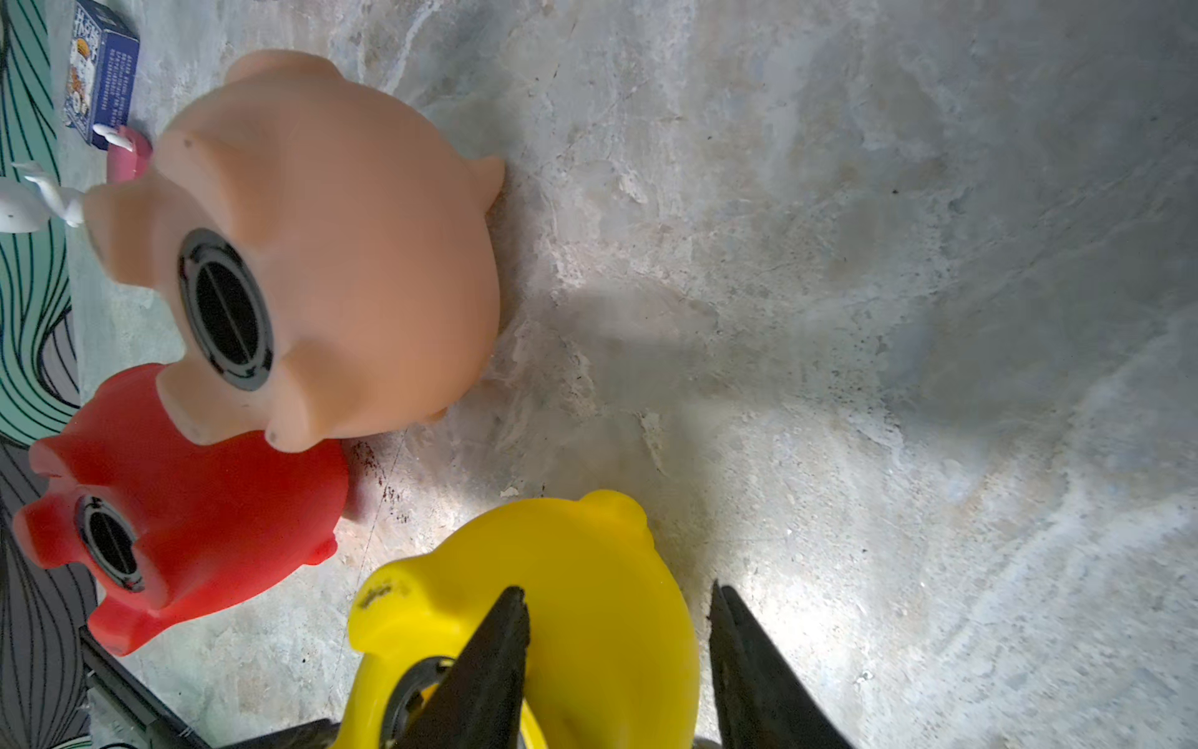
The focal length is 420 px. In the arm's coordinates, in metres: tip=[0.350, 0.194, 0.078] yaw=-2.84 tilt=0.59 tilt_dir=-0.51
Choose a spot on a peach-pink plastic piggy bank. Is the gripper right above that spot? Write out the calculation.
Peach-pink plastic piggy bank: pixel (362, 260)
Spot straight below the gripper: (692, 503)
Offset right in the image ≈ -0.072 m
Offset up in the image ≈ 0.077 m
Image right, in the arm's axes = (cos(yaw), sin(yaw)) = (cos(-2.84), sin(-2.84)) = (-0.955, -0.297)
Image up, in the arm's axes = (-sin(yaw), cos(yaw)) = (0.297, -0.955)
Move = offset right × image right + offset up × image up = -0.072 × (-0.955, -0.297) + 0.077 × (0.297, -0.955) = (0.092, -0.052) m
Goal = tip + move = (0.350, 0.194) + (0.092, -0.052) = (0.442, 0.142) m
Distance to move = √(0.092² + (-0.052)²) = 0.106 m
Lined up (within 0.02 m)? 0.106 ≥ 0.02, so no
